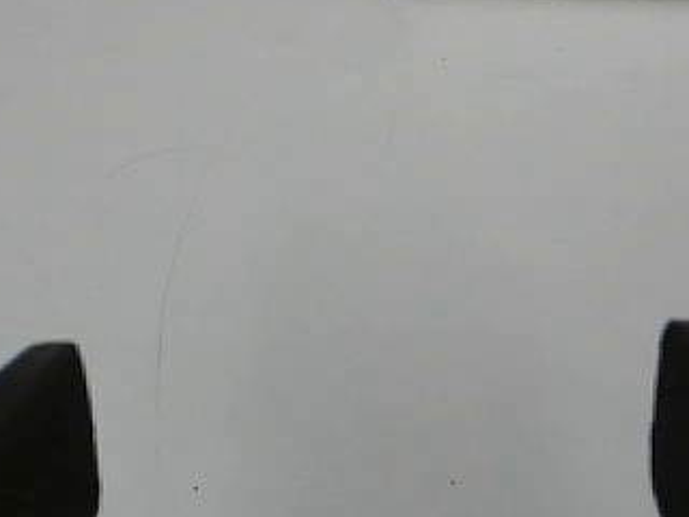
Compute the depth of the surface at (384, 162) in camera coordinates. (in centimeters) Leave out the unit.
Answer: 43.6
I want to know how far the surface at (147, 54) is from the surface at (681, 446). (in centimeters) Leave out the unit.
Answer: 39.6
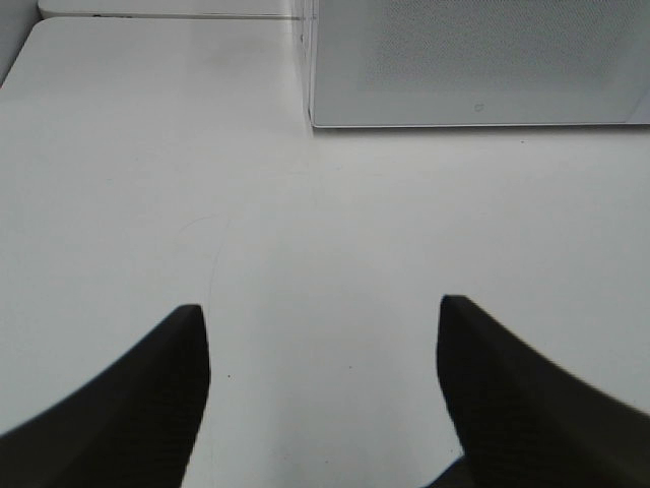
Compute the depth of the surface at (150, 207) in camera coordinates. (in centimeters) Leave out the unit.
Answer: 47.0
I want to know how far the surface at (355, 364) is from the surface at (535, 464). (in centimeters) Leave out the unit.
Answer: 30.9
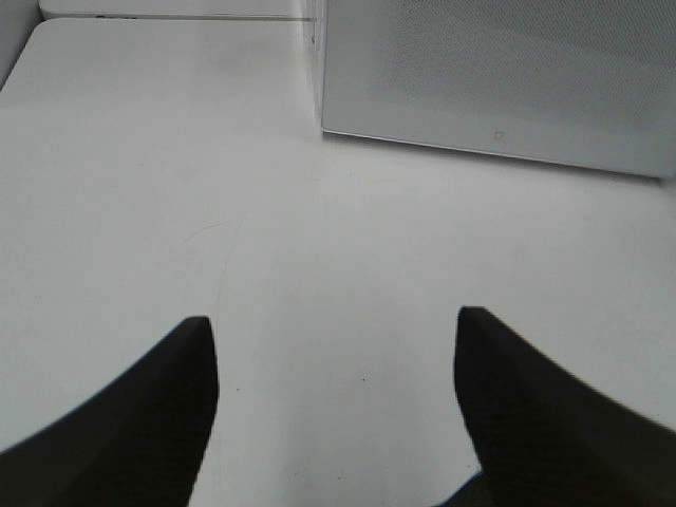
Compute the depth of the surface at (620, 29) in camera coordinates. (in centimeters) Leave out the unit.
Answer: 38.9
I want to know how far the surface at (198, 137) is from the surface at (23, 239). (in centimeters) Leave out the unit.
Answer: 17.6
